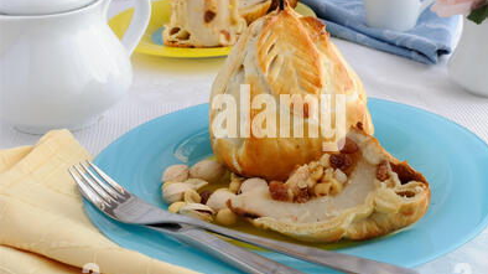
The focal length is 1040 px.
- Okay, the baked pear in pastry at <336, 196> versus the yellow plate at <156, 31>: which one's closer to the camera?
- the baked pear in pastry
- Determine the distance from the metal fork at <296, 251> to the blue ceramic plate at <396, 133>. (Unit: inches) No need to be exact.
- 6 inches
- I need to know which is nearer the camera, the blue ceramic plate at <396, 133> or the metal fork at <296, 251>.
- the metal fork
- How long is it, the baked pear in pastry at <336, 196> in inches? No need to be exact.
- 5 inches
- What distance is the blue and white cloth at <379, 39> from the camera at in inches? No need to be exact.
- 33 inches
